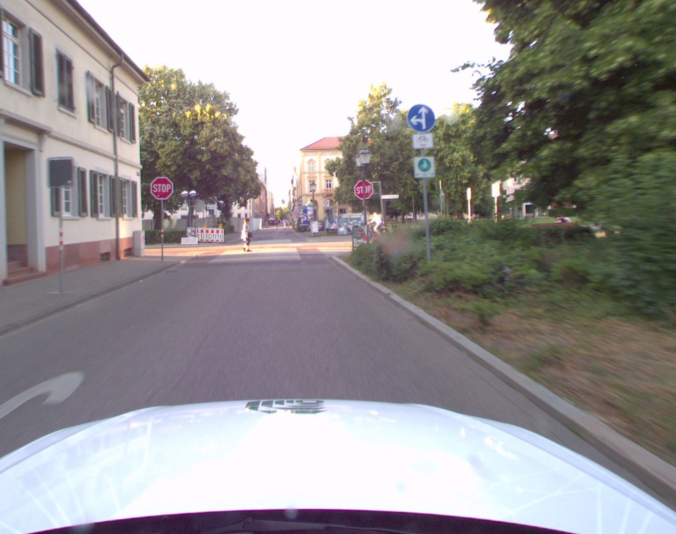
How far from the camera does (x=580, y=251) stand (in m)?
9.22

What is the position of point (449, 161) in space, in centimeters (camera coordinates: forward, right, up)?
(3785, 836, 817)

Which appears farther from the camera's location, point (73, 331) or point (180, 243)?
point (180, 243)

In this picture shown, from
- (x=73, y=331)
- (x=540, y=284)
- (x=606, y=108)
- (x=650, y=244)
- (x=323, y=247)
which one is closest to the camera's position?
(x=650, y=244)

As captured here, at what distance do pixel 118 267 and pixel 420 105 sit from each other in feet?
37.3

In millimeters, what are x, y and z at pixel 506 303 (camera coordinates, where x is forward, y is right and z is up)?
(7703, 2477, -498)

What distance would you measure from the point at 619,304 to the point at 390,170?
42776 mm

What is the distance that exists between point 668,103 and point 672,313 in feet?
15.6

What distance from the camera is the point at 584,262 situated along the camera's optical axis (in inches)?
323

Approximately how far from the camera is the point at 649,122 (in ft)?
27.9

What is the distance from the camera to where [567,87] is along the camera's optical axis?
29.7 ft

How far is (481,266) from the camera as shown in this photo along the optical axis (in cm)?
834

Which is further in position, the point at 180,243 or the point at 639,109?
the point at 180,243

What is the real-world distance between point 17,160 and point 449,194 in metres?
33.4

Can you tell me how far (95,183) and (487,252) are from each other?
1340 centimetres

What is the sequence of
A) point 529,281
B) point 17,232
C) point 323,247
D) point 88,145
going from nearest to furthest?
1. point 529,281
2. point 17,232
3. point 88,145
4. point 323,247

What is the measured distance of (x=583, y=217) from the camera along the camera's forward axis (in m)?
9.27

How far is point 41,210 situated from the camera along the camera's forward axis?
12325 millimetres

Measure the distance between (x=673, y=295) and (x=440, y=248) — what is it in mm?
5235

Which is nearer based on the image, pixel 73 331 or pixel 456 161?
pixel 73 331

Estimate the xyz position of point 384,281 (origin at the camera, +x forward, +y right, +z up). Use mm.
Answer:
(11376, 1013, -270)

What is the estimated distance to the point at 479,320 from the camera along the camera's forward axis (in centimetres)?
634

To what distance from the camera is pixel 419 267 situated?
31.8ft
